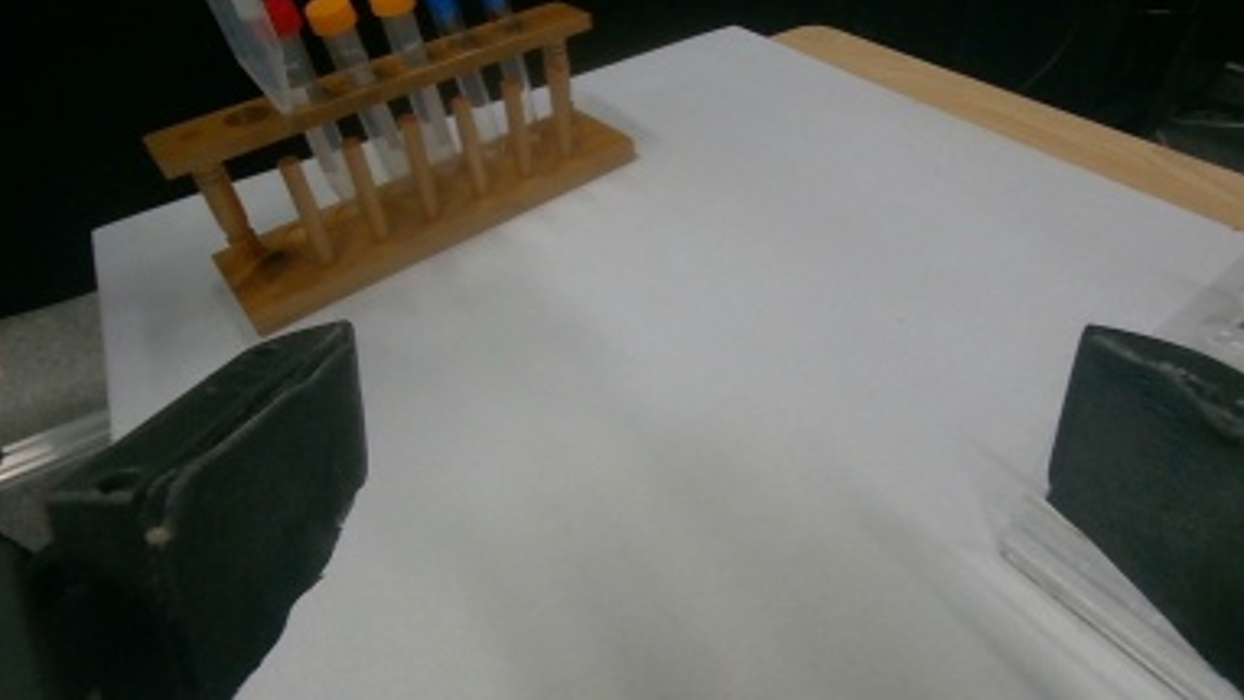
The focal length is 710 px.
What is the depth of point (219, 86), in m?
0.974
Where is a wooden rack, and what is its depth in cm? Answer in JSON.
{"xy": [291, 268], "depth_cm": 36.3}
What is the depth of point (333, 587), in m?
0.242
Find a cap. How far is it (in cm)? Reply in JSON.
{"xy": [330, 11], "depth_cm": 32.6}
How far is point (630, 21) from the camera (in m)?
1.251
